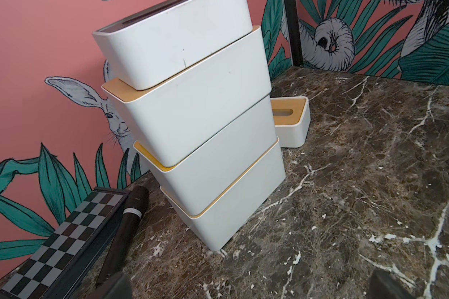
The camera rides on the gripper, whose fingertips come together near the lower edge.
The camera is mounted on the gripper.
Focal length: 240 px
### Relative to the TCP, is the top box at pixel column 150, row 45 off to the right? Reply YES or NO.
NO

